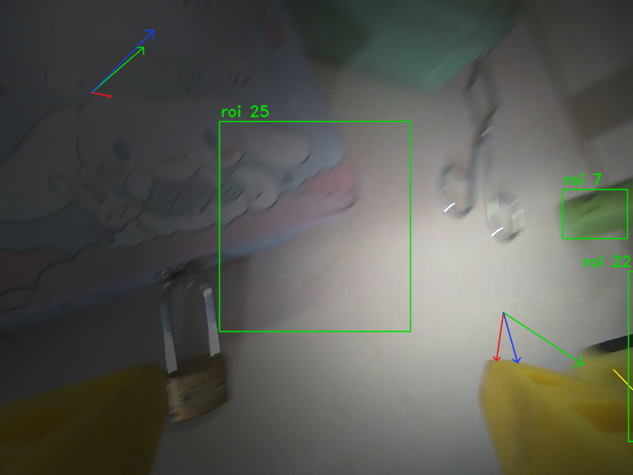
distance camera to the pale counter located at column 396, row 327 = 28.0 centimeters.
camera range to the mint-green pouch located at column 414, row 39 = 30.0 centimeters.
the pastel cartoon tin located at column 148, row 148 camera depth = 14.8 centimeters.
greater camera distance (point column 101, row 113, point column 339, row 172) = Point column 339, row 172.
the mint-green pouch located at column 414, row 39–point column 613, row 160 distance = 45.5 centimeters.
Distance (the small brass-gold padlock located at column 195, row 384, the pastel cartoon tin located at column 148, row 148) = 11.0 centimeters.
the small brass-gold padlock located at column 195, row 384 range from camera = 18.4 centimeters.
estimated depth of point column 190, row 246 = 14.6 centimeters.
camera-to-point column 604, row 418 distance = 7.1 centimeters.
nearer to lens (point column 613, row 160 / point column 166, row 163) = Point column 166, row 163.
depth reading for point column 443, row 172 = 35.5 centimeters.
